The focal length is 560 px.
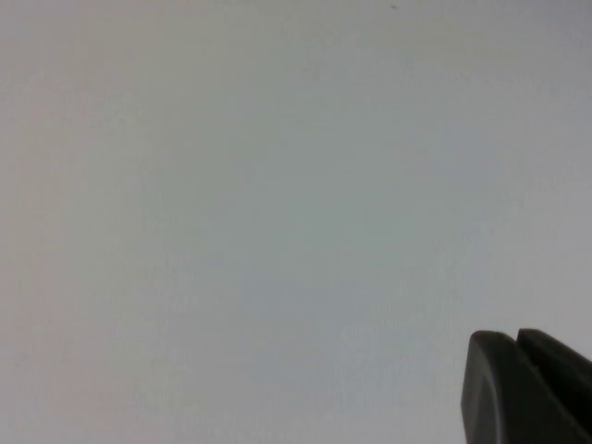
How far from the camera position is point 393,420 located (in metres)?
0.597

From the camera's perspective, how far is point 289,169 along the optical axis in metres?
0.588

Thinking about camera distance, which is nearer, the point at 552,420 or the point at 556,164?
the point at 552,420

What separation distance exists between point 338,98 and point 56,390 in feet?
1.423

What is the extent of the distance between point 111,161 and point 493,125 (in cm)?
39.9

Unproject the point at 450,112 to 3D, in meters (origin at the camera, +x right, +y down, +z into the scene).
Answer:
(0.163, -0.122, 0.577)

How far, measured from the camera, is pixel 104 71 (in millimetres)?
589

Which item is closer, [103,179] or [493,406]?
[493,406]

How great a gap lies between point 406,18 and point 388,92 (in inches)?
2.95

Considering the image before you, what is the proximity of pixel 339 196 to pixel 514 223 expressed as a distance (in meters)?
0.184

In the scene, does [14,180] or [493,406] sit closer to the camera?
[493,406]

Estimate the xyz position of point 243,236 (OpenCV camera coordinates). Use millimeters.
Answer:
(-52, 6, 593)

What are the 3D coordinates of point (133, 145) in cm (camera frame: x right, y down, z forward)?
(-16.8, -9.0, 59.2)

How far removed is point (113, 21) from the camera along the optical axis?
0.585m

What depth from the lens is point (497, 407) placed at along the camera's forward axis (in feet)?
0.299

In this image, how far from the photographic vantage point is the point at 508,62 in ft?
1.881

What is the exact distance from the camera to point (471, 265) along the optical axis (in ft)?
1.923

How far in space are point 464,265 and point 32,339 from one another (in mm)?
467

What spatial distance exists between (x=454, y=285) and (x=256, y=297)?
0.209 m

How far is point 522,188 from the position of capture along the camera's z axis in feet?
1.907

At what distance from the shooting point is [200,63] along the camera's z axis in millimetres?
585
